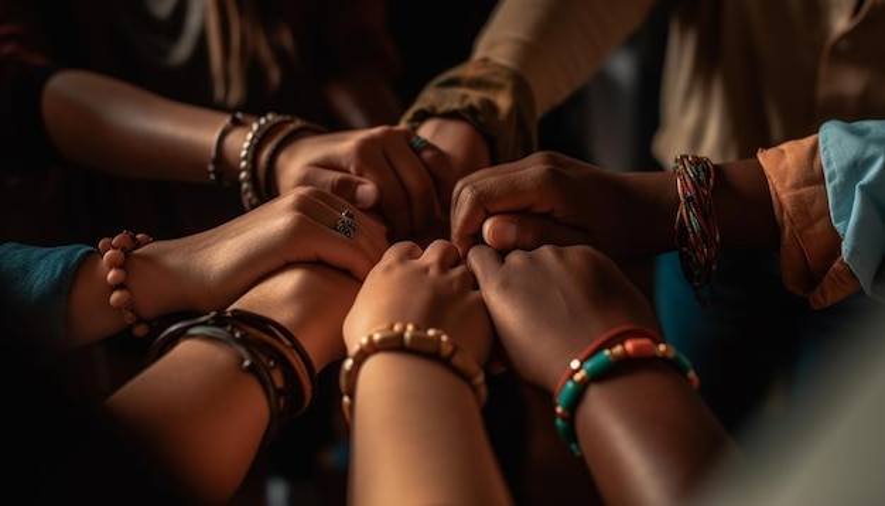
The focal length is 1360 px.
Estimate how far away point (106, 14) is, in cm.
101.1
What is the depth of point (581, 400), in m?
0.674
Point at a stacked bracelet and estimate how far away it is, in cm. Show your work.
Pixel: (255, 358)
Edges: (188, 320), (313, 393)
Span in pixels = √((313 − 188)² + (393 − 320)²) = 145 px
Actual span ≈ 7.5 cm
Distance = focal length × actual span ÷ span in pixels = 1360 × 7.5 ÷ 145 = 70.3 cm
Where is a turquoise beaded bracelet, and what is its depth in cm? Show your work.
Pixel: (601, 369)
Edges: (556, 410), (672, 345)
Span in pixels = √((672 − 556)² + (410 − 345)²) = 133 px
Actual span ≈ 6.6 cm
Distance = focal length × actual span ÷ span in pixels = 1360 × 6.6 ÷ 133 = 67.5 cm
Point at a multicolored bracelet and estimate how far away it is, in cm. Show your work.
Pixel: (696, 224)
Edges: (692, 154), (703, 304)
Span in pixels = √((703 − 692)² + (304 − 154)²) = 150 px
Actual span ≈ 8.9 cm
Distance = focal length × actual span ÷ span in pixels = 1360 × 8.9 ÷ 150 = 80.7 cm
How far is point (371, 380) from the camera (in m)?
0.677
